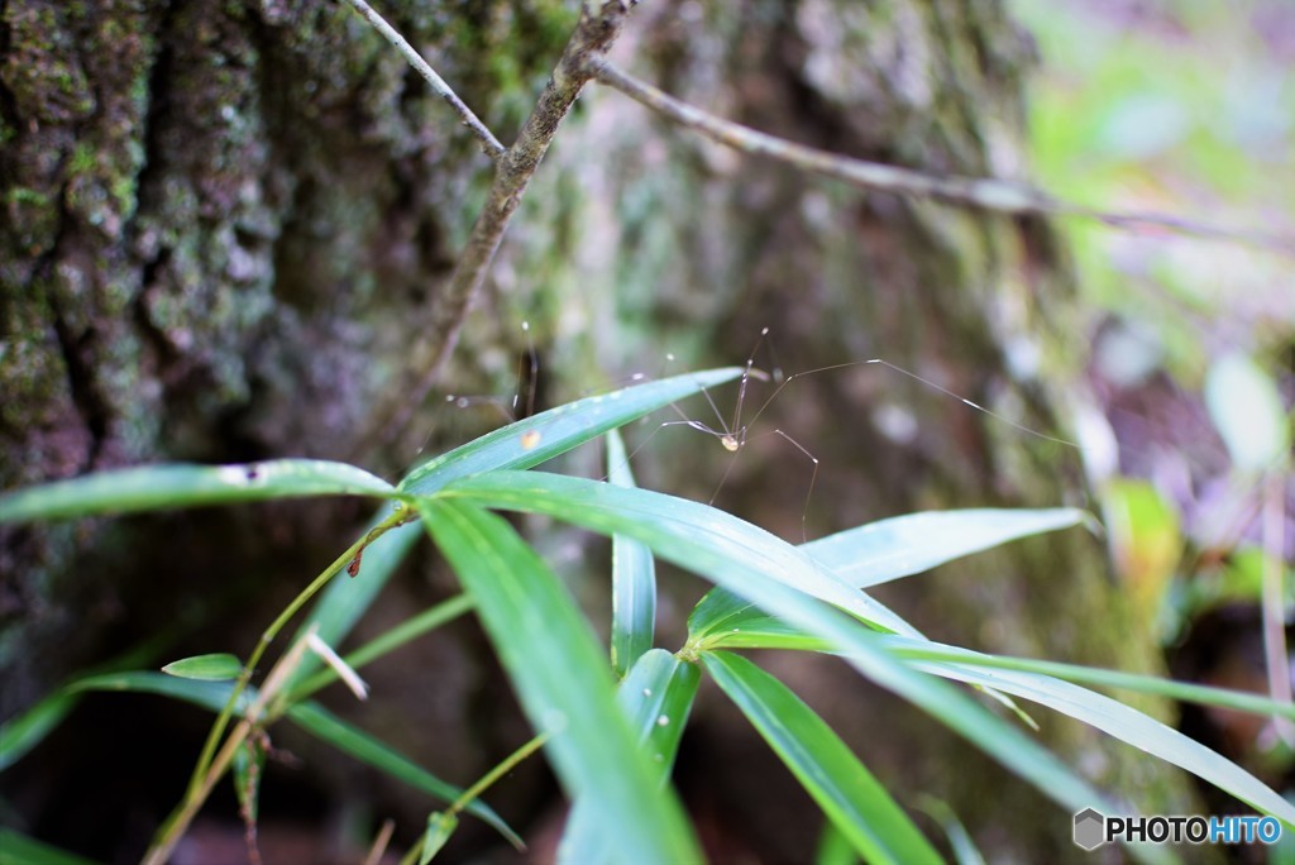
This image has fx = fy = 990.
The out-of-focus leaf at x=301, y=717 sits 0.234 meters from the camera.
